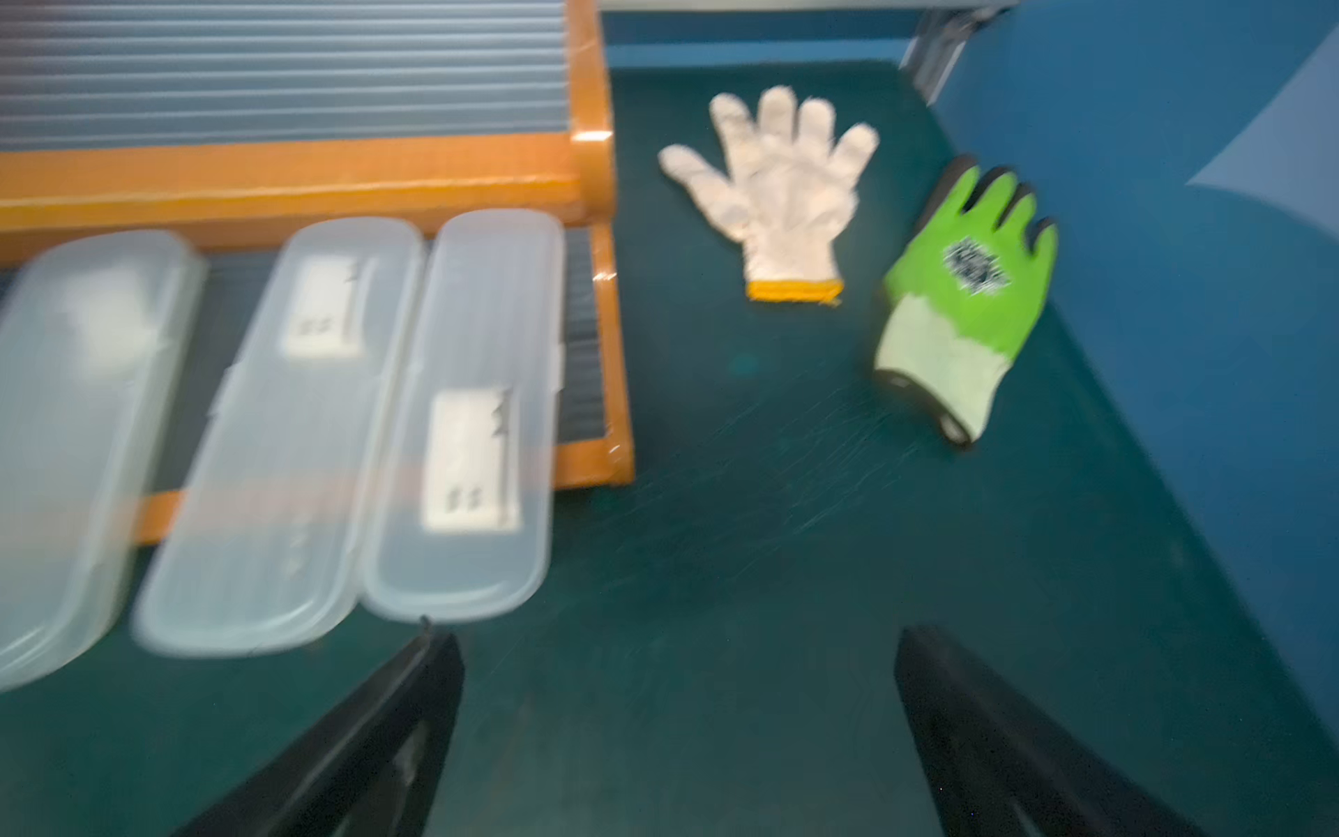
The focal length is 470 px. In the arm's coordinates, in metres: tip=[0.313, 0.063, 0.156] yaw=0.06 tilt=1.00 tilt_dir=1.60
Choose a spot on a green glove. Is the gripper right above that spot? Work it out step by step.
Green glove: pixel (969, 280)
Where the gripper would land: (662, 695)
Offset right in the picture ≈ 0.209 m
Offset up in the picture ≈ 0.234 m
Picture right, in the arm's axes = (cos(yaw), sin(yaw)) = (cos(0.06), sin(0.06)) = (0.998, 0.060)
Picture up, in the arm's axes = (-sin(yaw), cos(yaw)) = (-0.060, 0.998)
Move = offset right · picture right + offset up · picture up = 0.209 · (0.998, 0.060) + 0.234 · (-0.060, 0.998) = (0.195, 0.246) m
Target = tip + move = (0.313, 0.063) + (0.195, 0.246) = (0.508, 0.309) m
Distance to move = √(0.195² + 0.246²) = 0.314 m
Lined up (within 0.02 m)? 0.314 ≥ 0.02, so no
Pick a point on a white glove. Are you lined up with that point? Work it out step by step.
White glove: pixel (783, 204)
Where the gripper would land: (662, 695)
Offset right in the picture ≈ 0.090 m
Offset up in the picture ≈ 0.310 m
Picture right, in the arm's axes = (cos(yaw), sin(yaw)) = (cos(0.06), sin(0.06)) = (0.998, 0.060)
Picture up, in the arm's axes = (-sin(yaw), cos(yaw)) = (-0.060, 0.998)
Move = offset right · picture right + offset up · picture up = 0.090 · (0.998, 0.060) + 0.310 · (-0.060, 0.998) = (0.071, 0.315) m
Target = tip + move = (0.313, 0.063) + (0.071, 0.315) = (0.384, 0.378) m
Distance to move = √(0.071² + 0.315²) = 0.323 m
Lined up (within 0.02 m)? 0.323 ≥ 0.02, so no
